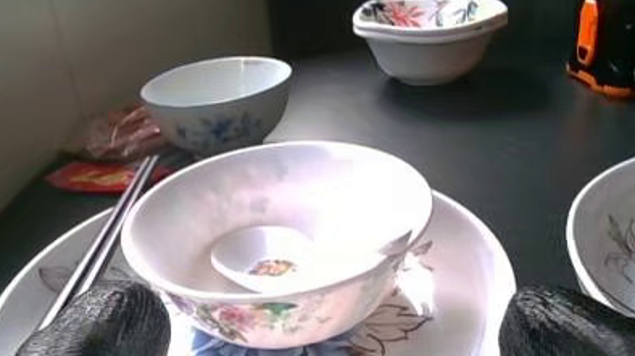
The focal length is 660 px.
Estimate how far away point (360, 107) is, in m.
0.556
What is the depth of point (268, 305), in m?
0.231
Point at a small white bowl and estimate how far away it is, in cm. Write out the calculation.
Position in the image: (426, 39)
Opposite edges: (369, 45), (491, 34)
Size in the image = sqrt((491 - 369)^2 + (45 - 34)^2) = 122 px
Actual size: about 10.0 cm
Depth = focal length * actual size / size in the image = 660 * 10.0 / 122 = 54.1 cm
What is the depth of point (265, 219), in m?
0.334
